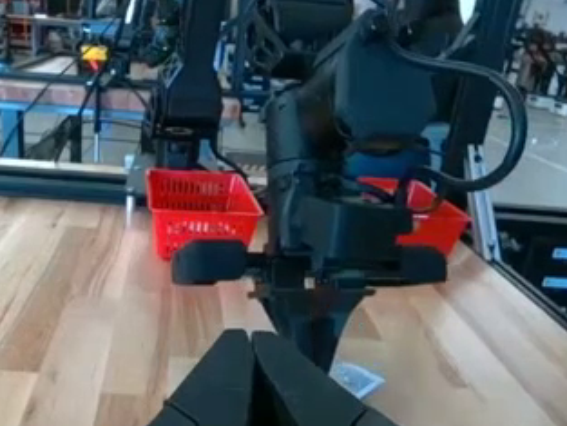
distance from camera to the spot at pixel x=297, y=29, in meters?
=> 0.416 metres
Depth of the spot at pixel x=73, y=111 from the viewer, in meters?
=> 1.733 metres
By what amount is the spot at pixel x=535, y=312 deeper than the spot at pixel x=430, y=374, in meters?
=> 0.131 metres
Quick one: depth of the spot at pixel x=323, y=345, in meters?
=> 0.391 metres
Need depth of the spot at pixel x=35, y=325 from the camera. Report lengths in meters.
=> 0.439 metres
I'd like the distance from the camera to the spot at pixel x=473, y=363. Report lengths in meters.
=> 0.480 metres
